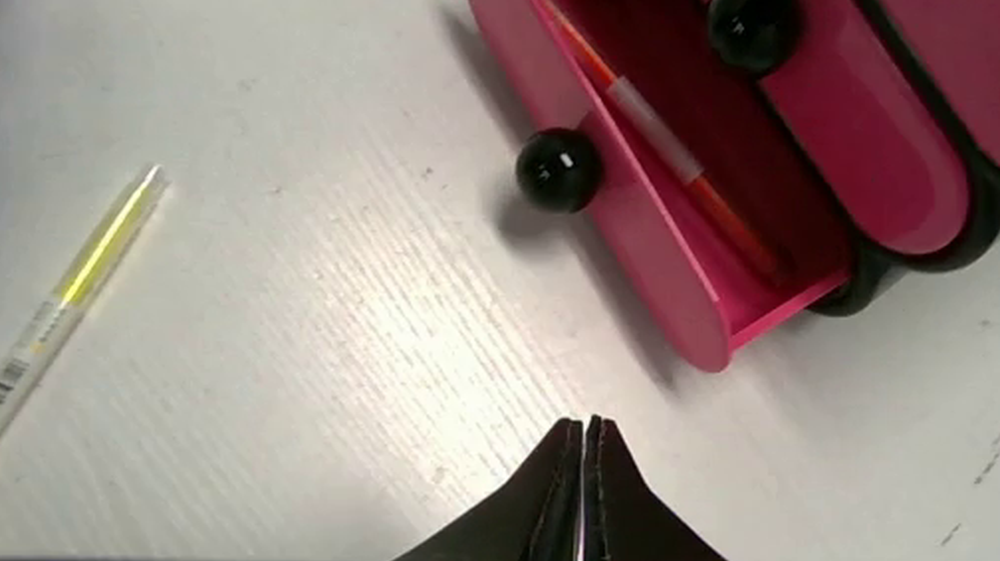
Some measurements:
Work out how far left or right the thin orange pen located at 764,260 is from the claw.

64 millimetres to the right.

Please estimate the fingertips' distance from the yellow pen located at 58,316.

Around 193 millimetres.

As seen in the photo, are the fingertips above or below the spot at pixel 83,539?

Above.

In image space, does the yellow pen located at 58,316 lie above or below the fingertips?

Above.

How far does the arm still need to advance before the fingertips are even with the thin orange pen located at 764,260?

Around 144 millimetres.

